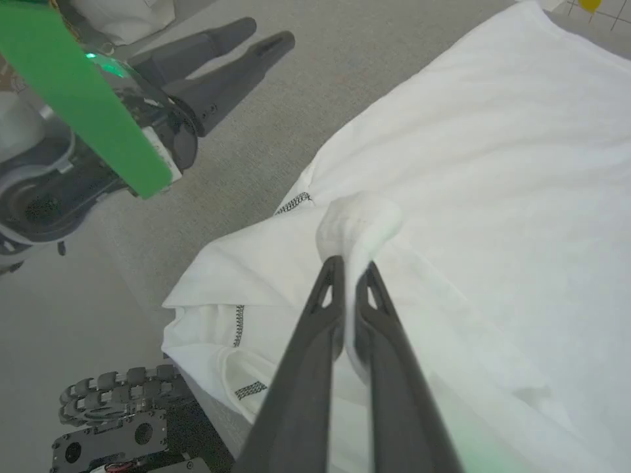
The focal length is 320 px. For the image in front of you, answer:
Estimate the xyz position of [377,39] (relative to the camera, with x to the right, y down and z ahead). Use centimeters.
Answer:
(6.0, -19.1, 30.8)

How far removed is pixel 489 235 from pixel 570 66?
6.72 inches

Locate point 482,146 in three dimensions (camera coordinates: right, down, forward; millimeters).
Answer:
(116, -63, 218)

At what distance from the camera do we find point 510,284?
17.6 centimetres

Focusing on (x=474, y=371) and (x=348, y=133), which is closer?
(x=474, y=371)

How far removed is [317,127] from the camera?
0.270 metres

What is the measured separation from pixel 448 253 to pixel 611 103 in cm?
16.9

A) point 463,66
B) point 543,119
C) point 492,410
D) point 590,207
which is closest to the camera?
point 492,410

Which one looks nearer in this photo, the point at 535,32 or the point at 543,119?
the point at 543,119

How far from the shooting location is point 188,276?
247 mm

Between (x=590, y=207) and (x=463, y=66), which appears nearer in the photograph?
(x=590, y=207)

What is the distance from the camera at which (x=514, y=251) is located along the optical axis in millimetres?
182

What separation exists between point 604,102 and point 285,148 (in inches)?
9.42

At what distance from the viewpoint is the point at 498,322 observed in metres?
0.170

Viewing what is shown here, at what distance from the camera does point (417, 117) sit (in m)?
0.244

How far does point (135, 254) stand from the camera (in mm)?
281

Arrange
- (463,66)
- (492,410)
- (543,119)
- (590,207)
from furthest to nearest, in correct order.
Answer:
1. (463,66)
2. (543,119)
3. (590,207)
4. (492,410)

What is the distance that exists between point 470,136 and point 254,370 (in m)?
0.213

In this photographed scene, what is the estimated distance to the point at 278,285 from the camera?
223mm

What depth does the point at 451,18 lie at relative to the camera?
301 millimetres

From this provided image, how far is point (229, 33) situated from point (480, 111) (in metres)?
0.194

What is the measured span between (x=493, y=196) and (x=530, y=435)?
132 millimetres

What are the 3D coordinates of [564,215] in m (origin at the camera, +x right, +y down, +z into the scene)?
(0.149, -0.013, 0.183)
